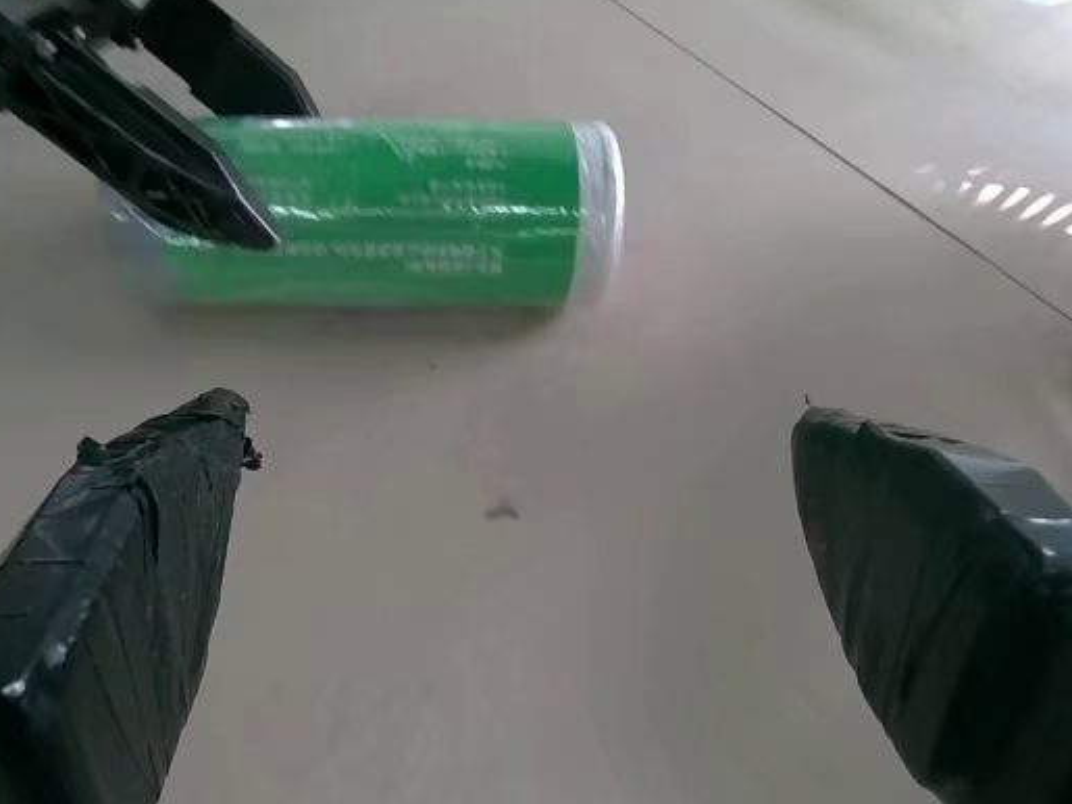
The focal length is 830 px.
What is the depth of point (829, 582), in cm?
9.1
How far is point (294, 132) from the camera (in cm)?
23.4
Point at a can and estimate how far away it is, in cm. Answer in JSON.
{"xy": [381, 217], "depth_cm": 22.8}
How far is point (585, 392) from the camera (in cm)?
22.8
